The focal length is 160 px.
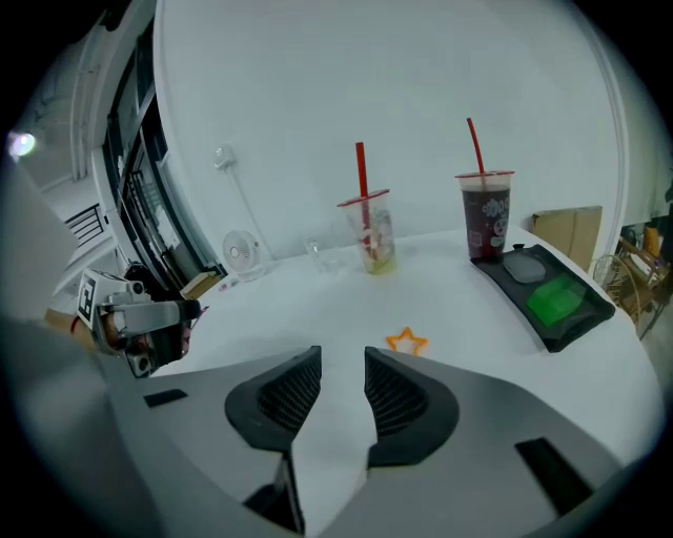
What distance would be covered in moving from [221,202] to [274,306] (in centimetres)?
65.1

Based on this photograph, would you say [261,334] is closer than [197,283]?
Yes

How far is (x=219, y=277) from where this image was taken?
836 millimetres

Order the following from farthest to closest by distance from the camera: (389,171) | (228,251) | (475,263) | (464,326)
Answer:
(228,251), (389,171), (475,263), (464,326)

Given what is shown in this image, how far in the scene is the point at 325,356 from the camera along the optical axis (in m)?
0.180

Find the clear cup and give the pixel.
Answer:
[319, 252]

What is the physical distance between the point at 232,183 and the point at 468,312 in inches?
33.59

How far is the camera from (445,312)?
169mm

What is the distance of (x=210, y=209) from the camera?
64.9 cm

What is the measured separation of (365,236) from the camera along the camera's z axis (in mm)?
256

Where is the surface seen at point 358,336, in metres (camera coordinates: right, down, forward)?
(0.025, 0.084, 0.190)

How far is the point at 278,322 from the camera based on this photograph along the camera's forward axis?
0.275 m

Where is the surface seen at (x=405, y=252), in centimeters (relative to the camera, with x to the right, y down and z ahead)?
(14.8, -3.9, 33.1)

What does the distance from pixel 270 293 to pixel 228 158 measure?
0.593 meters

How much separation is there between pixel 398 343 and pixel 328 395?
9.2 centimetres

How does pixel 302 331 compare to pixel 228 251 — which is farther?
pixel 228 251

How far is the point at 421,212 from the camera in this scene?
46.7cm

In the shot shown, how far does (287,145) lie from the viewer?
449 mm
